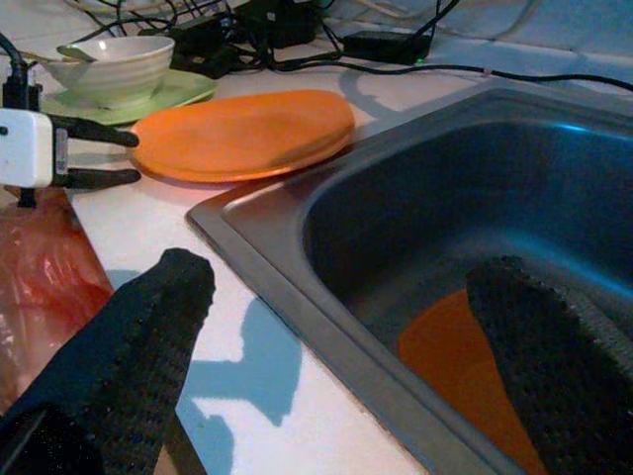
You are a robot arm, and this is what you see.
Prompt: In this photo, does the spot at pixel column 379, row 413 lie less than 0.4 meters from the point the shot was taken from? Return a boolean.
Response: true

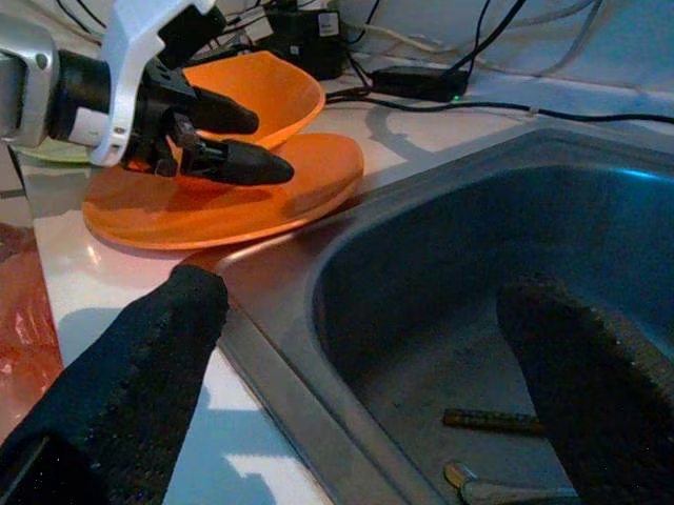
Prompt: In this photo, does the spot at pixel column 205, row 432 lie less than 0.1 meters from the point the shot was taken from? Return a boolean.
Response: false

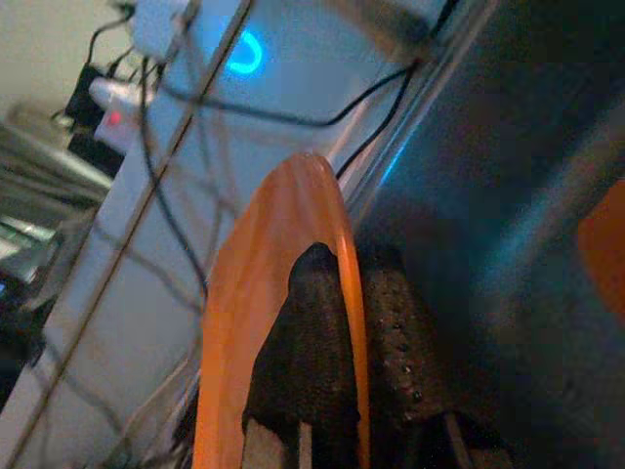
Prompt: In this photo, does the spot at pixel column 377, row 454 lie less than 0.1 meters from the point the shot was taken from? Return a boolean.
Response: true

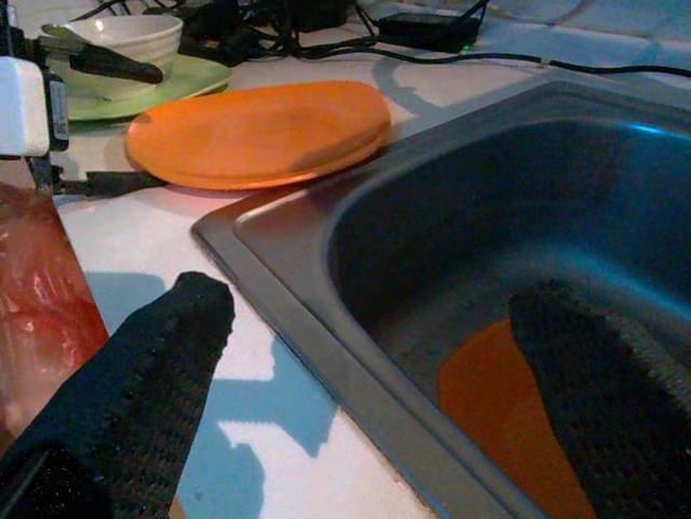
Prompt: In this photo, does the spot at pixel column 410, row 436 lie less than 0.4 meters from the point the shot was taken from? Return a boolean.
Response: true

